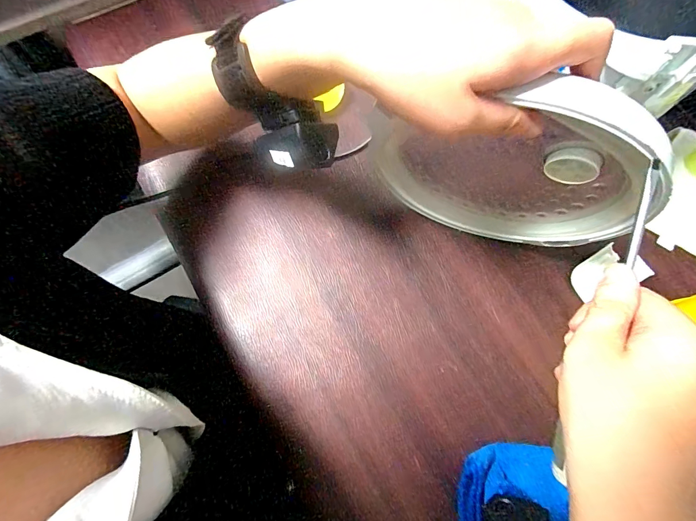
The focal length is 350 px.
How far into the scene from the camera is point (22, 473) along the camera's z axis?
146mm

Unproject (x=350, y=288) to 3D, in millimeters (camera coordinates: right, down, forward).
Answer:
(3, 29, 362)

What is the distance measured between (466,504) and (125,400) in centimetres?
26.3

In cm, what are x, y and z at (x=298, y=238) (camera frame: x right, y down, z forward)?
(-5.3, -2.3, 37.7)

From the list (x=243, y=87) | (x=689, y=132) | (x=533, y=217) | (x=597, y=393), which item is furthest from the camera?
(x=689, y=132)

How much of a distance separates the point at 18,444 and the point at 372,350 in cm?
25.5

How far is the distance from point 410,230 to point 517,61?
223mm

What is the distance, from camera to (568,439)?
0.17 m

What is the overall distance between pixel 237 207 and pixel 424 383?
262mm

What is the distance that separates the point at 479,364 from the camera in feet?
1.12

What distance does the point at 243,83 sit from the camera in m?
0.21

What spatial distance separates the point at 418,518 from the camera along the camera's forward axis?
313 millimetres

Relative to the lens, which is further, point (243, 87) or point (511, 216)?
point (511, 216)

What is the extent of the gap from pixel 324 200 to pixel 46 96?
0.775 feet

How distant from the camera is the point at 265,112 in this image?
23.3 cm

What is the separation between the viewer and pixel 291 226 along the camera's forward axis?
1.247ft

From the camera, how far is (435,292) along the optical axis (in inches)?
14.13

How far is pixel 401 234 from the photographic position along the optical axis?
14.87 inches

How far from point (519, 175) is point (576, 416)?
177 mm

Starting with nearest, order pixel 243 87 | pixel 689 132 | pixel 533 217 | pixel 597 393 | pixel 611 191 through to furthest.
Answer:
pixel 597 393 → pixel 243 87 → pixel 611 191 → pixel 533 217 → pixel 689 132

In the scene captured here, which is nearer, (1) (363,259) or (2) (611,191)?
(2) (611,191)

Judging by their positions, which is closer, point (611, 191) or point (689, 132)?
point (611, 191)

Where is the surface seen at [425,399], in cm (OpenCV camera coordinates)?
(7.3, 13.2, 33.3)
